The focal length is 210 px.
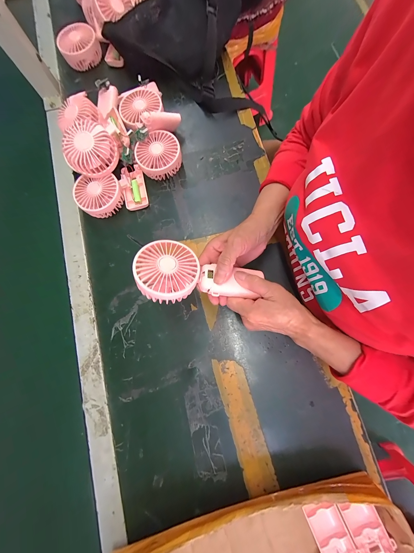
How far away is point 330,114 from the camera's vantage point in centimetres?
22.5

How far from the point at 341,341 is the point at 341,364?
31mm

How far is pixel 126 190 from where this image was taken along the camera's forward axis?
0.425 meters

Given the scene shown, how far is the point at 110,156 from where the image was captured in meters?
0.382

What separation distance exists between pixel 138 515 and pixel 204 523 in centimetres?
10.9

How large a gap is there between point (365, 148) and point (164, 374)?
401mm

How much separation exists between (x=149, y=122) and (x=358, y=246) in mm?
401

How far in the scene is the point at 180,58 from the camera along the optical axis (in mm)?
443

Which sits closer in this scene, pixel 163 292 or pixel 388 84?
pixel 388 84

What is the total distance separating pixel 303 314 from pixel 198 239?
23.0cm

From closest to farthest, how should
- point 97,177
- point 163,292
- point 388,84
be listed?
point 388,84
point 163,292
point 97,177

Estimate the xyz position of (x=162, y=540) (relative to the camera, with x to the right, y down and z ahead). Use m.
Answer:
(-0.060, 0.358, 0.286)

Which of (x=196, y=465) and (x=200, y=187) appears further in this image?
(x=200, y=187)

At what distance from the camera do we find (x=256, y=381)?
35.6 cm

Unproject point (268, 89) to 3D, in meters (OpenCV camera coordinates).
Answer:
(0.313, -0.954, 1.076)

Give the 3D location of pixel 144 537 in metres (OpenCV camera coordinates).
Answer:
(-0.091, 0.380, 0.307)

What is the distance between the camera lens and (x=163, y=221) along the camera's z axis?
42.3 cm

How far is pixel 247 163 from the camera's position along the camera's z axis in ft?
1.422

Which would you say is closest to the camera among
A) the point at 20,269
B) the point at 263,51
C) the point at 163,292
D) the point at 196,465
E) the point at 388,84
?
the point at 388,84

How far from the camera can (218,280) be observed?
0.288m

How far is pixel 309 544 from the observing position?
0.304 metres

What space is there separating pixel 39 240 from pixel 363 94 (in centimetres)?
76.2

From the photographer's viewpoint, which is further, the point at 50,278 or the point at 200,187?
the point at 50,278
